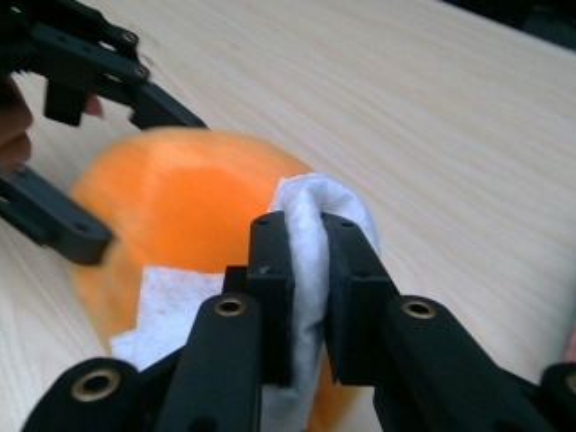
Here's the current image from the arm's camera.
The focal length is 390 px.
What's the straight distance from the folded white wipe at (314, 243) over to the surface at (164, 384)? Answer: Approx. 4.4cm.
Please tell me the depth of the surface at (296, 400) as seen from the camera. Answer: Approx. 8.1cm.
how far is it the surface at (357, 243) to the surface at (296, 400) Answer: Approx. 3.6cm.
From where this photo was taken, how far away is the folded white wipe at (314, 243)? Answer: Approx. 9.1cm.
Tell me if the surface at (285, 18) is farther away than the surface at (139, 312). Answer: Yep.
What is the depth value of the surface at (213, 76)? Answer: Approx. 36.1cm.
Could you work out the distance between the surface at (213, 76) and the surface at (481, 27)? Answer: Approx. 30.8cm.
